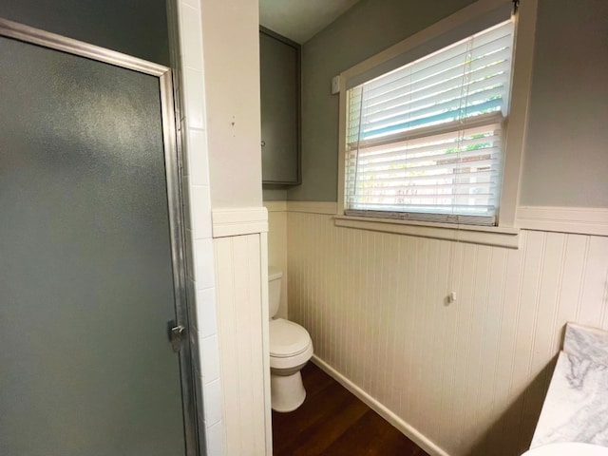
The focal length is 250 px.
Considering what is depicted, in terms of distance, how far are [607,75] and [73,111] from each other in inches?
62.1

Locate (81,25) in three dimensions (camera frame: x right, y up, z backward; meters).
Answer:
(-0.75, 0.68, -0.82)

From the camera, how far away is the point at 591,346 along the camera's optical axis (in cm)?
79

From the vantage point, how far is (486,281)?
1031mm

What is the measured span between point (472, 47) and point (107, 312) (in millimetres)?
1682

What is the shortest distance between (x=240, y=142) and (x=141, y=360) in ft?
2.73

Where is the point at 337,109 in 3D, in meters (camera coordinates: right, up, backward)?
(0.22, 0.77, -1.59)

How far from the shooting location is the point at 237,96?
0.88 metres

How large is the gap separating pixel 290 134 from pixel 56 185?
1.38 meters

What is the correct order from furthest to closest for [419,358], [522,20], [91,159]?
1. [419,358]
2. [522,20]
3. [91,159]

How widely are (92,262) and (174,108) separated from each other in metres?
0.55

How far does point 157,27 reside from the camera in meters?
0.88

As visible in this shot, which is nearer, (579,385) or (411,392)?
(579,385)

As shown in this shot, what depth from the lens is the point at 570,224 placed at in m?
0.82

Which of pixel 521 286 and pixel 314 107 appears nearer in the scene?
pixel 521 286

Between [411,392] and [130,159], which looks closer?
[130,159]

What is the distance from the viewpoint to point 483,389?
107 cm

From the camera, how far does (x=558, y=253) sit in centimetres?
86

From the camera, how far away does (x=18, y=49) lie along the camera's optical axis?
0.61 metres

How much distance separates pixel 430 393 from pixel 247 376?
95 cm

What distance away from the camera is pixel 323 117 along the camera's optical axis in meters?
1.69

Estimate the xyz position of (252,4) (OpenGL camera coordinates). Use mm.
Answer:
(-186, 804, -881)

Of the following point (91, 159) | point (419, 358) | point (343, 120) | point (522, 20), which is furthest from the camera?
point (343, 120)
